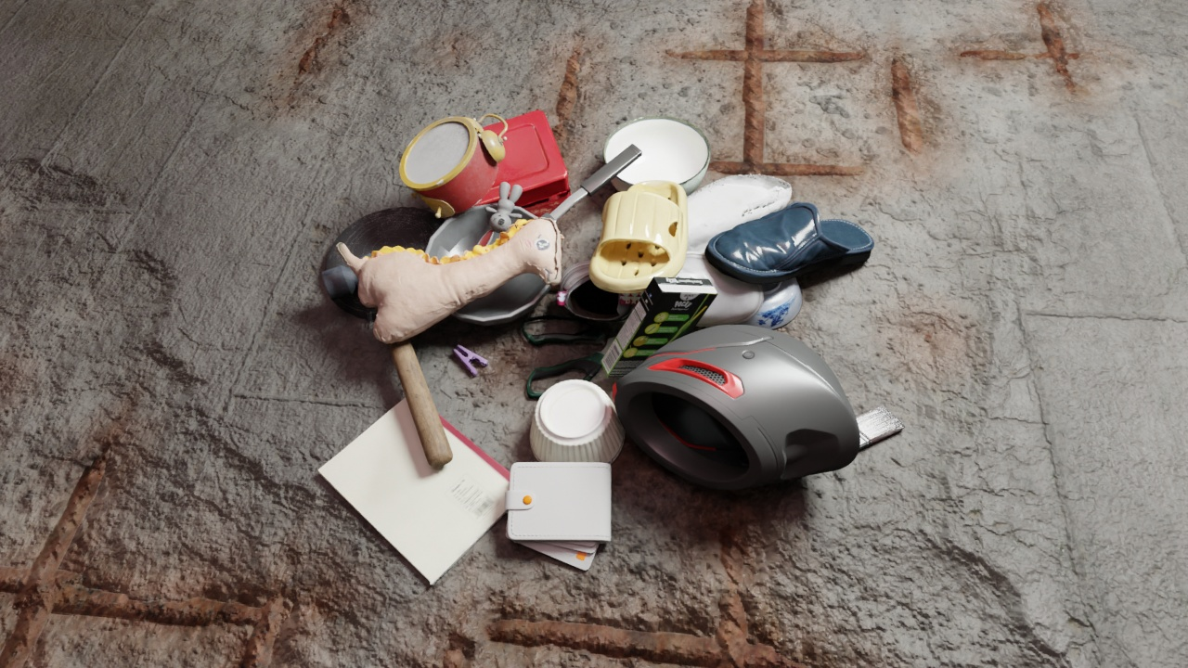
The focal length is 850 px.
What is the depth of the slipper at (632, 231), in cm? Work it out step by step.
Edge pixels: (638, 183), (638, 293)
True size parallel to the image plane ≈ 13.6 cm
Size in pixels = 293 - 183 = 110 px
Depth = focal length × true size / size in pixels = 850 × 13.6 / 110 = 105.1 cm
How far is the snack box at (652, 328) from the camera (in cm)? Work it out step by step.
Edge pixels: (690, 277), (618, 378)
True size parallel to the image plane ≈ 14.7 cm
Size in pixels = √((690 - 618)² + (378 - 277)²) = 124 px
Depth = focal length × true size / size in pixels = 850 × 14.7 / 124 = 100.8 cm
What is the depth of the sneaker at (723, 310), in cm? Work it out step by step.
Edge pixels: (561, 292), (769, 293)
True size parallel to the image plane ≈ 25.7 cm
Size in pixels = √((769 - 561)² + (293 - 292)²) = 208 px
Depth = focal length × true size / size in pixels = 850 × 25.7 / 208 = 105.0 cm
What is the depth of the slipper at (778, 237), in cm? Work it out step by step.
Edge pixels: (706, 259), (861, 227)
True size parallel to the image plane ≈ 20.3 cm
Size in pixels = √((861 - 706)² + (259 - 227)²) = 158 px
Depth = focal length × true size / size in pixels = 850 × 20.3 / 158 = 109.2 cm
